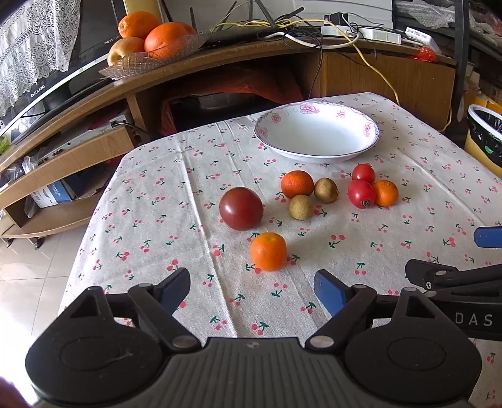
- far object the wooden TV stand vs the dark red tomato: wooden TV stand
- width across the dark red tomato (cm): 4.0
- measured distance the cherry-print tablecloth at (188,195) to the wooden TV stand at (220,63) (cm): 28.2
